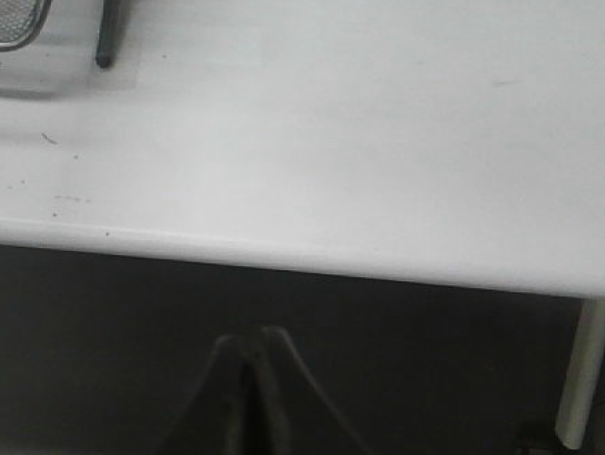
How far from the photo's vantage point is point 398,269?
369 mm

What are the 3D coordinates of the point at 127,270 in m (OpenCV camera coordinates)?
(-0.266, 0.066, 1.017)

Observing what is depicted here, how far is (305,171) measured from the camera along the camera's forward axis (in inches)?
15.26

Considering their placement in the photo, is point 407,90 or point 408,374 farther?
point 408,374

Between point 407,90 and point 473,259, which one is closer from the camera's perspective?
point 473,259

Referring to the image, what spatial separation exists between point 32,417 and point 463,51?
34.41 inches

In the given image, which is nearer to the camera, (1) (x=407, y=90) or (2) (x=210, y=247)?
(2) (x=210, y=247)

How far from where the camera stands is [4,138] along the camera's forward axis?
1.257 ft

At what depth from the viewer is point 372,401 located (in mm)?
1030

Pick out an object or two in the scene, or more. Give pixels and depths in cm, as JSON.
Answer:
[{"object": "white table", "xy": [401, 91], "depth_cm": 41.4}]

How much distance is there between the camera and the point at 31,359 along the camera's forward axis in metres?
1.045

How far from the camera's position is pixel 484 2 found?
1.462 feet

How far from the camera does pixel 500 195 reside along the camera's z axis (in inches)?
15.32

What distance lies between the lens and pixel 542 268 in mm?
373

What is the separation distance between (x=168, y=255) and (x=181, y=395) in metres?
0.719

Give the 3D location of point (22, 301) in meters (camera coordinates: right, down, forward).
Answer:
(-0.452, 0.120, 1.073)

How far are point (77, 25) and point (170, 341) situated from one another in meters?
0.715

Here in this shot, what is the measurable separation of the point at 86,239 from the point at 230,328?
29.12 inches
